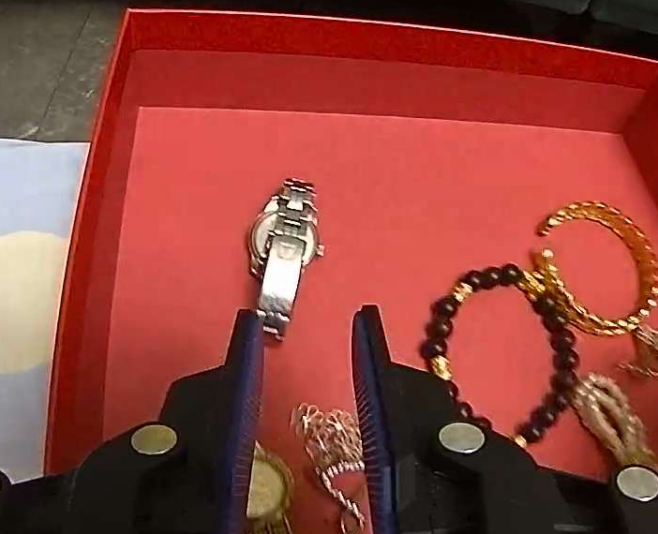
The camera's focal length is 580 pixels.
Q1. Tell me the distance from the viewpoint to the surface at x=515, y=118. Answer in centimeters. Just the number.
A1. 24.9

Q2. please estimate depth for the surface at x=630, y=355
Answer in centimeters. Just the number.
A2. 20.1

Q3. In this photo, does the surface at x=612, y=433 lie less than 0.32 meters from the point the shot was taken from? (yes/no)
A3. Yes

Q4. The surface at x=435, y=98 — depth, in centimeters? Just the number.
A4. 23.4

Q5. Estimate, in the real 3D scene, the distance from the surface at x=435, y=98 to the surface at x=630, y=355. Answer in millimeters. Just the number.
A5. 132

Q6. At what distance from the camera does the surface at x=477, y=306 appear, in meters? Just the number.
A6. 0.204

